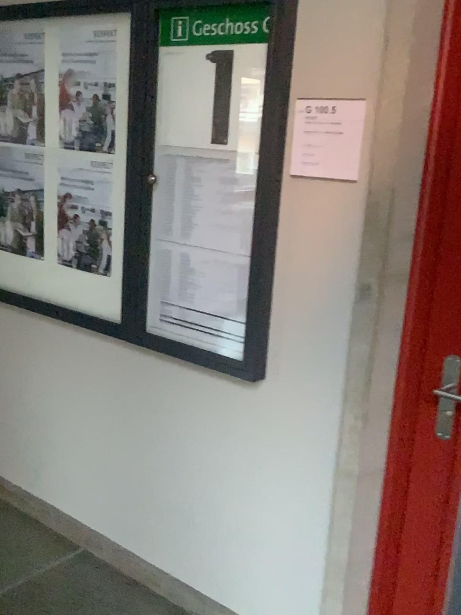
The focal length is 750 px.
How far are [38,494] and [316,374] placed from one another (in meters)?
1.50

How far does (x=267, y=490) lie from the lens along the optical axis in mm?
2328

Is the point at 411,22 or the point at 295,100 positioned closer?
the point at 411,22

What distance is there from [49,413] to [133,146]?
116 cm

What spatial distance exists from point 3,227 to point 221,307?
1143 mm

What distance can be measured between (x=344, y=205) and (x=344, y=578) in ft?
3.50

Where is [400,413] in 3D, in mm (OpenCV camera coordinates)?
(468, 290, 2090)

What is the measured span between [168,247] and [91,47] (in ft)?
2.48

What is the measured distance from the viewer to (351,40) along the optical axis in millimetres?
1934

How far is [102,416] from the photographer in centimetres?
277

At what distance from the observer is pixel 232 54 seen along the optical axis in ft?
7.10

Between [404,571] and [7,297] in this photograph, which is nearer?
[404,571]

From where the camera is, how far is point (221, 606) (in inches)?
98.8

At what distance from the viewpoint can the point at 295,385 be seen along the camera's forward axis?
2.20m

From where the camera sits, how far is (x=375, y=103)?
1.91 m

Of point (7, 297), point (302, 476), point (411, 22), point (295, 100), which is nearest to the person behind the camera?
point (411, 22)

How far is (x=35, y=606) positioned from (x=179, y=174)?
151 centimetres

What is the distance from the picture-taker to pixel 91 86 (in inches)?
100

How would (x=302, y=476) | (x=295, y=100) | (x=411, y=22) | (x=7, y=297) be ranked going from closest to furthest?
(x=411, y=22)
(x=295, y=100)
(x=302, y=476)
(x=7, y=297)

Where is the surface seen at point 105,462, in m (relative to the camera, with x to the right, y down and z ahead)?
(-0.47, 0.58, 2.79)

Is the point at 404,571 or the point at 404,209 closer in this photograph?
the point at 404,209

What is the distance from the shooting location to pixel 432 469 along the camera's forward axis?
6.73 ft

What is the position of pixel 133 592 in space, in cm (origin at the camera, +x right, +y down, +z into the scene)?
(-34, 99, 262)
